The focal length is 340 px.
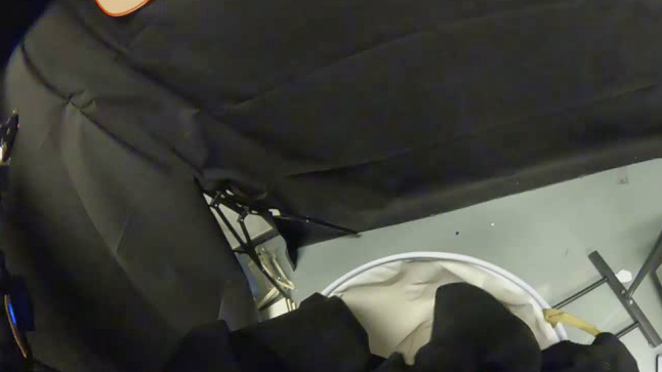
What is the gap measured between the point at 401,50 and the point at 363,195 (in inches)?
20.33

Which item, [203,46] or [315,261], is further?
[315,261]

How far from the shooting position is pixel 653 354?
1.366 feet

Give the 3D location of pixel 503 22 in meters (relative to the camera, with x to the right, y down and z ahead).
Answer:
(0.306, -0.399, 0.521)

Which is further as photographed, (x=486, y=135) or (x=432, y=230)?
(x=432, y=230)

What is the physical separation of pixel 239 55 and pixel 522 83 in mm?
635

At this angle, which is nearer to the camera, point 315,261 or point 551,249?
point 551,249

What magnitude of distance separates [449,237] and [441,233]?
0.116 ft

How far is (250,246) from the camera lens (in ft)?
3.793

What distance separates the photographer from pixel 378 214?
3.413 ft

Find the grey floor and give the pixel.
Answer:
[561, 222]

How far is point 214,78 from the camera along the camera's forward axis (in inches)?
27.11

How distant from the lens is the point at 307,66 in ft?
2.178

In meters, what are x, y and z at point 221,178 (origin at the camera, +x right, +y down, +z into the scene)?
(-0.326, -0.032, 0.925)

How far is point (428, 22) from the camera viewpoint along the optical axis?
55.6cm

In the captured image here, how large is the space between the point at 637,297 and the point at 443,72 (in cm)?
86.5

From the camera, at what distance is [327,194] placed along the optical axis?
38.88 inches

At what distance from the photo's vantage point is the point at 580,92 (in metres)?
0.598
